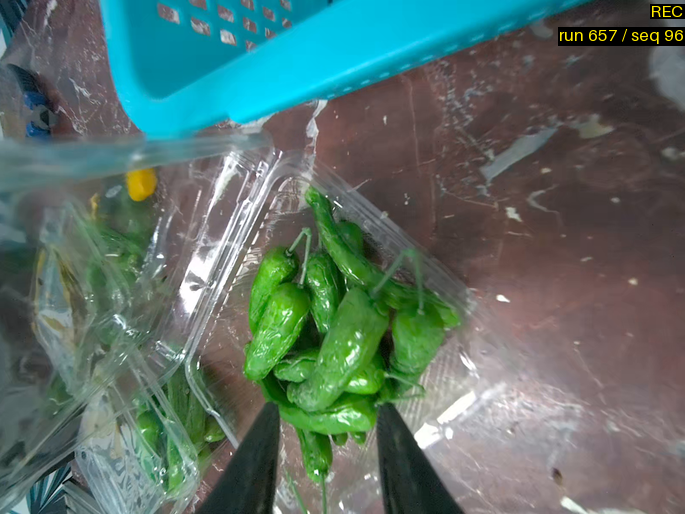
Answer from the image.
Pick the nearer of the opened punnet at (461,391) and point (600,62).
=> Point (600,62).
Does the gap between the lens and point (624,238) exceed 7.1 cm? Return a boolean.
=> True
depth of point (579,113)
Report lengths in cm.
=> About 13.0 cm.
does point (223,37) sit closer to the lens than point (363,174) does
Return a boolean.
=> True
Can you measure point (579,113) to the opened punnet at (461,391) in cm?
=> About 13.9 cm.
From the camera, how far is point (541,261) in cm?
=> About 14.4 cm.
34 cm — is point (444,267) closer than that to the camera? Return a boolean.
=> True
